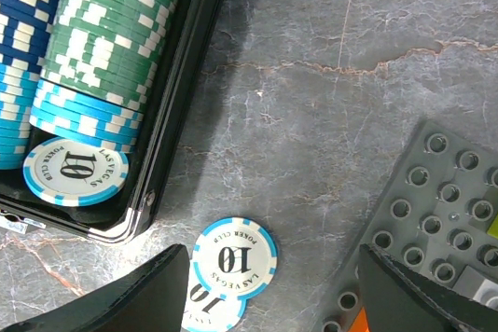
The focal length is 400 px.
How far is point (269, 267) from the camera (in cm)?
19.2
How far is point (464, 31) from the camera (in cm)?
17.7
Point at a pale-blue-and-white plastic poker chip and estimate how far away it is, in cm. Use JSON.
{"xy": [236, 255], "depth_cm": 19.2}
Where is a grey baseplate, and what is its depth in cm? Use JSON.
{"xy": [448, 190], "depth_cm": 17.9}
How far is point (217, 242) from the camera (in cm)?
19.1
